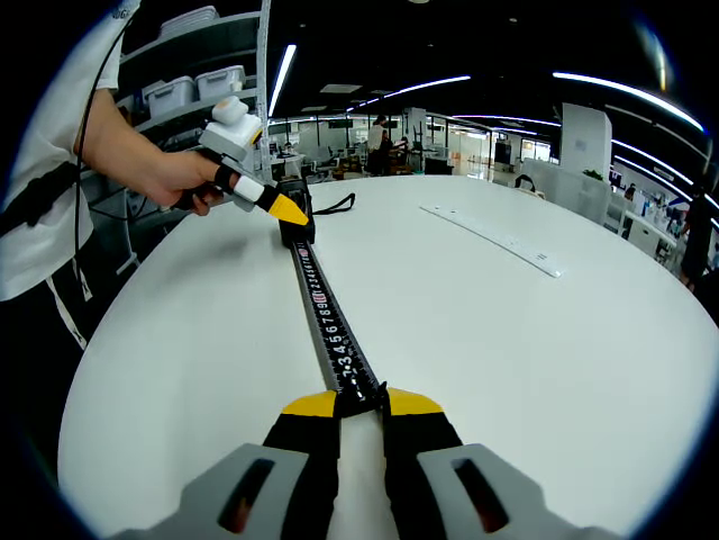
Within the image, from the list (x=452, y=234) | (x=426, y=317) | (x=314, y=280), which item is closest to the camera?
(x=426, y=317)

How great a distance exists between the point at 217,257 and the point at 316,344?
0.768 ft

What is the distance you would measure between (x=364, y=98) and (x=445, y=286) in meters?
6.387

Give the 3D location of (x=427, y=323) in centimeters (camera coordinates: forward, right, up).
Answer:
(17.6, 4.9, -3.5)

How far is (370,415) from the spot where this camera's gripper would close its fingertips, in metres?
0.018

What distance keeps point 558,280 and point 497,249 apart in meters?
0.098

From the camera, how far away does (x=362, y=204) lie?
48.0 centimetres

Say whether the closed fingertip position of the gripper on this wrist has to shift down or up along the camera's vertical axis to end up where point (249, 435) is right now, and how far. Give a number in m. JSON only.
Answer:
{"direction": "down", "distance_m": 0.025}

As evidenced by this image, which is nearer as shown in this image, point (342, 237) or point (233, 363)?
point (233, 363)

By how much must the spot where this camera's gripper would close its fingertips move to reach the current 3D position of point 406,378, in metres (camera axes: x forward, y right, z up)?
(0.009, 0.021, 0.000)

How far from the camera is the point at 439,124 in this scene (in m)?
5.118

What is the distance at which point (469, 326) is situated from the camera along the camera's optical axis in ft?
0.558

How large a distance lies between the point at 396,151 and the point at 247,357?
482.9 centimetres

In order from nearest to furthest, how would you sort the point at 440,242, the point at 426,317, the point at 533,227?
the point at 426,317 → the point at 440,242 → the point at 533,227

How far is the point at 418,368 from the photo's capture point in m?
0.141

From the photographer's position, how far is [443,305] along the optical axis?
0.636 ft

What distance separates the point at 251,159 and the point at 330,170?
133.74 inches

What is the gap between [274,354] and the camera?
0.151m

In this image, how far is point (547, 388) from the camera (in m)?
0.111

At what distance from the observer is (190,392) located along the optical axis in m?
0.116

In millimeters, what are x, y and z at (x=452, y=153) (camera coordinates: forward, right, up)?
(5036, 2172, 3067)

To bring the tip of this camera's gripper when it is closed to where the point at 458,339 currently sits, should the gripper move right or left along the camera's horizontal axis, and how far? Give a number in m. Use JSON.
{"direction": "right", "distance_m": 0.065}

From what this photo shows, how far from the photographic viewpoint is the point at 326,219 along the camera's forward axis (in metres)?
0.398

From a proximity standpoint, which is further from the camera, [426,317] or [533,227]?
[533,227]

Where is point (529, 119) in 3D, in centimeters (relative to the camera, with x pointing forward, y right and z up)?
(380.4, 406.8, 388.1)

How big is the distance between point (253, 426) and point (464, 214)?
17.99 inches
